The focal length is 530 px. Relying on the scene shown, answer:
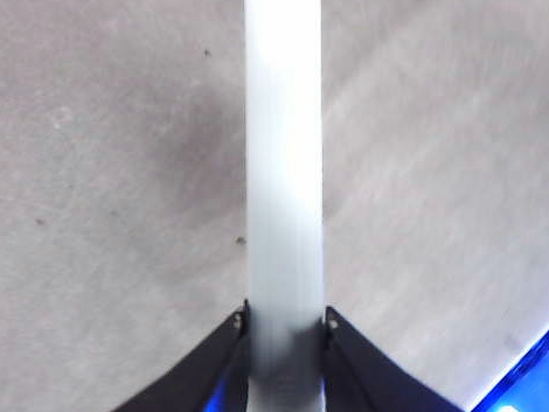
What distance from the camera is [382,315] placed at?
290 mm

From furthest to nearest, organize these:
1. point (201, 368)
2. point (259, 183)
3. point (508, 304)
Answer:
point (508, 304) → point (259, 183) → point (201, 368)

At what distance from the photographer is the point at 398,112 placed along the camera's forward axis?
311 mm

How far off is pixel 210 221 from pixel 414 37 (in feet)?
0.536

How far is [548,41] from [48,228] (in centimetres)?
31.6

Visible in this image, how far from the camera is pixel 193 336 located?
301 mm

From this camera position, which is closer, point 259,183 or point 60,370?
point 259,183

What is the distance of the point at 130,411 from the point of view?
83mm

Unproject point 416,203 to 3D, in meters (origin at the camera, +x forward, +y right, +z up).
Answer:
(0.300, 0.081, 0.001)

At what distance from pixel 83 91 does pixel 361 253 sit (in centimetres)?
20.1

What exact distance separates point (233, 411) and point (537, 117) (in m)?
0.265

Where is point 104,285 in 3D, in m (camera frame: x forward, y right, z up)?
(0.314, -0.100, -0.047)

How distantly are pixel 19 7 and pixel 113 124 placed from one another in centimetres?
10.8

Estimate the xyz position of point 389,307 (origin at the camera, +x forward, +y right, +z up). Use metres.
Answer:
(0.291, 0.064, -0.056)

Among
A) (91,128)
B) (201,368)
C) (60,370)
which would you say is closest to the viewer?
(201,368)

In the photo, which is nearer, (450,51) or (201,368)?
(201,368)

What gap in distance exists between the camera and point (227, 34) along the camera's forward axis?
335mm

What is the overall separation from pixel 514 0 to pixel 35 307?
337 millimetres

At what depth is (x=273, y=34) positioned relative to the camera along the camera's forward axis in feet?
0.383

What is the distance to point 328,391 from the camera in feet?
0.375

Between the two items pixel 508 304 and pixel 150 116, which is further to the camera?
pixel 150 116

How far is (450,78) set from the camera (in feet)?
1.021

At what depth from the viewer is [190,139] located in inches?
12.75
